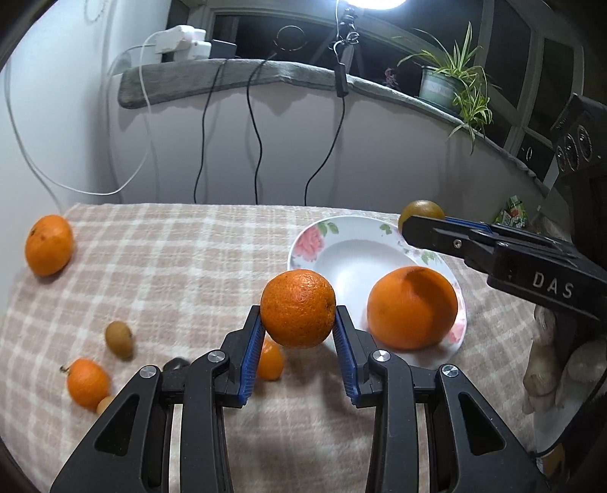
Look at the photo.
Taking the small brown fruit @ x=118, y=339 as reference, does the potted plant @ x=452, y=81 lie to the right or left of it in the picture? -> right
Which way does the tangerine @ x=298, y=308 have to go in the picture to reach the potted plant @ x=452, y=81? Up or down? -> up
In this image, would the small brown fruit @ x=118, y=339 be right or left of the floral plate @ x=342, y=242? -> left
Direction check: does moving the tangerine @ x=298, y=308 to the small brown fruit @ x=118, y=339 mean going left or right in the image? -> left
